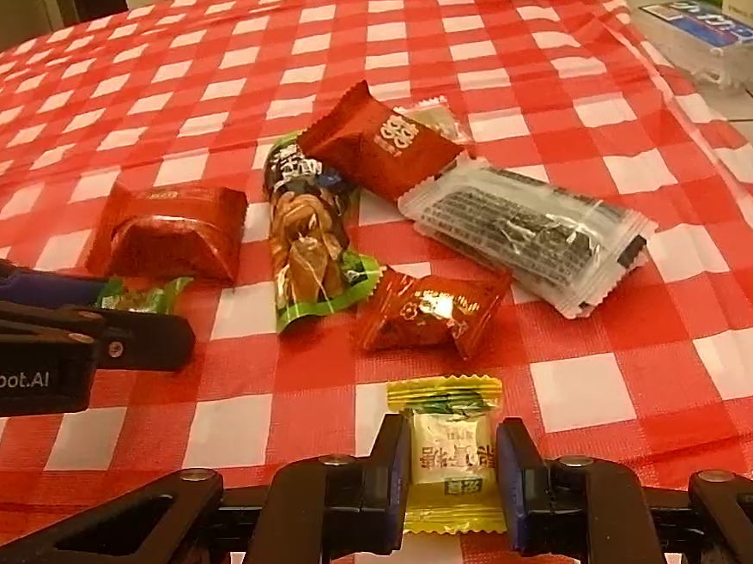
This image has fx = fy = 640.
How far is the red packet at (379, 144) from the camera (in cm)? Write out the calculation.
Real span ≈ 3.5 cm
Edges: (353, 182), (400, 115)
Span in the image = √((400 - 353)² + (182 - 115)²) = 82 px
Distance = focal length × real span / span in the image = 640 × 3.5 / 82 = 27.3 cm
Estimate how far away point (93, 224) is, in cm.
28.9
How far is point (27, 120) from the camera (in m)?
0.414
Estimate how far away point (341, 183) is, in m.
0.268
